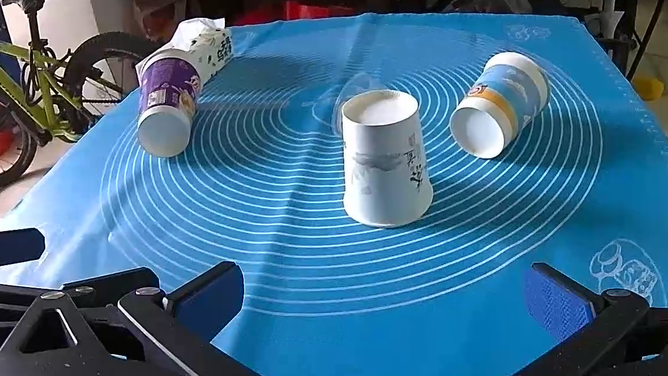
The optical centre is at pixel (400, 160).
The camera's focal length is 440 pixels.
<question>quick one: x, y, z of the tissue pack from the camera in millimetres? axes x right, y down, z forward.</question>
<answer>(-241, -154, 522)</answer>
